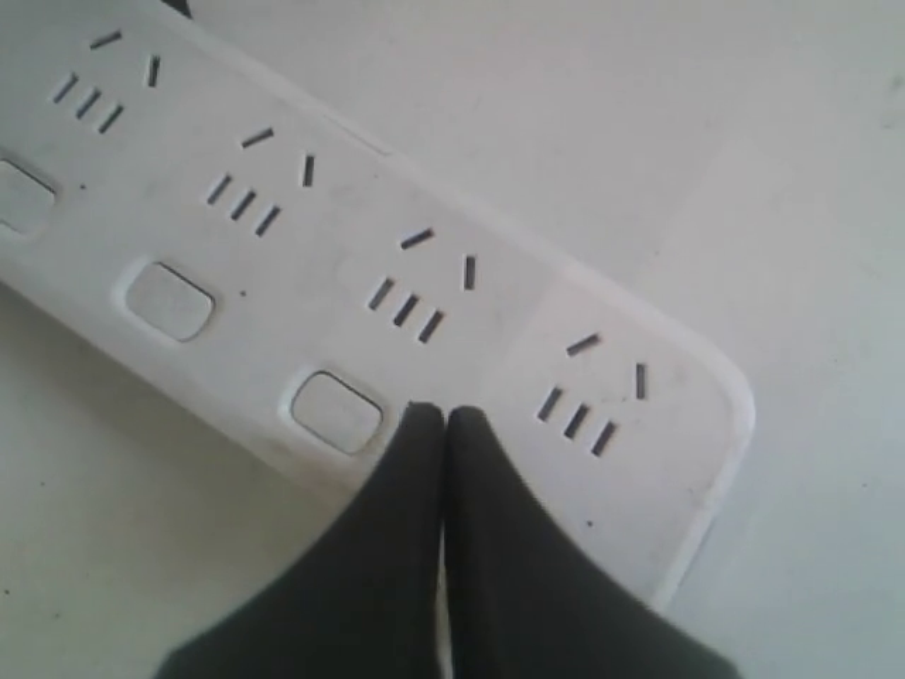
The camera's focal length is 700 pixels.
Query: I'm trying to aim at the power strip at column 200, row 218 — tell me the sideways and up/down shift.
(A) 50 mm to the right, 40 mm up (B) 50 mm to the left, 40 mm down (C) 50 mm to the left, 40 mm up (D) 50 mm to the right, 40 mm down
Result: C
Query: Would the gripper still be short of the power strip after advancing 50 mm in the direction it points?
(A) No (B) Yes
Result: A
